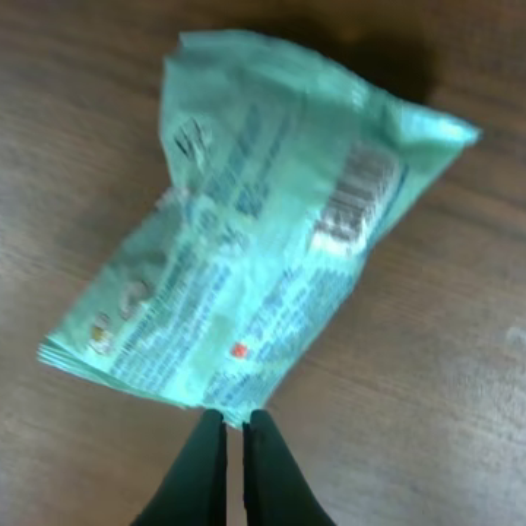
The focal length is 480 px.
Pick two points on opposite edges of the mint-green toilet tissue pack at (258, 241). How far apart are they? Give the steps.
Actual size ≈ 10.0 cm
Edge pixels: (187, 405), (335, 65)
Size in pixels = √((335 - 187)² + (405 - 65)²) = 371 px
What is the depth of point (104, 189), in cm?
16.3
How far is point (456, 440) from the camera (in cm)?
17.1
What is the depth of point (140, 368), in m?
0.13
